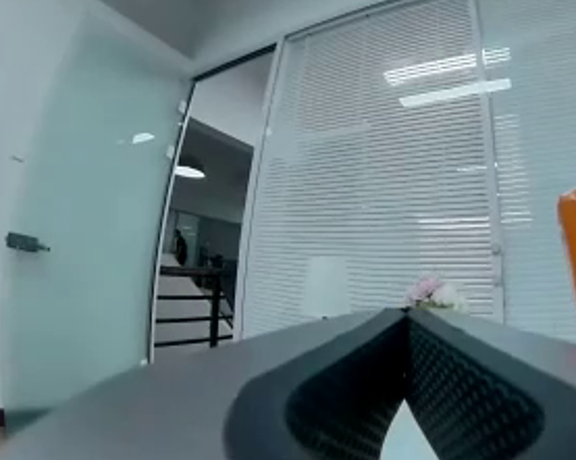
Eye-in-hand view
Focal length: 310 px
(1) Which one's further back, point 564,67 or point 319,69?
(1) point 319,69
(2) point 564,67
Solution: 1
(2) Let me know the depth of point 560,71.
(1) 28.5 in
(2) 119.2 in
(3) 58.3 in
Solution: 1
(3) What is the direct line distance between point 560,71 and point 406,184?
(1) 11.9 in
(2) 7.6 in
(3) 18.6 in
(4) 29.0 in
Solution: 4
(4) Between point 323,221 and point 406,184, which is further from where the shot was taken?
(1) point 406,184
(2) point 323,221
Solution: 2
